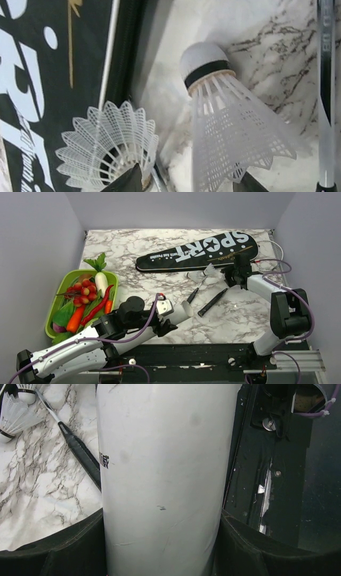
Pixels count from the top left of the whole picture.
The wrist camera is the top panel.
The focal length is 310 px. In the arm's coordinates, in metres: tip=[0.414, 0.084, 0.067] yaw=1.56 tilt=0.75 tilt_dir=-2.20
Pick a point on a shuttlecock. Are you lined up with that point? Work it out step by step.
Shuttlecock: pixel (233, 134)
Spot straight below the gripper: (196, 169)
Offset right in the picture ≈ 0.015 m
Offset up in the picture ≈ 0.019 m
Picture right, in the arm's axes = (cos(yaw), sin(yaw)) = (cos(1.56), sin(1.56)) = (0.011, 1.000)
Picture up, in the arm's axes = (-sin(yaw), cos(yaw)) = (-1.000, 0.011)
Move = offset right · picture right + offset up · picture up = 0.015 · (0.011, 1.000) + 0.019 · (-1.000, 0.011) = (-0.019, 0.015) m
New position = tip + move = (0.414, 0.084) + (-0.019, 0.015) = (0.395, 0.099) m
Length of the move = √((-0.019)² + 0.015²) = 0.024 m
Lined up (within 0.02 m)? 0.024 ≥ 0.02, so no
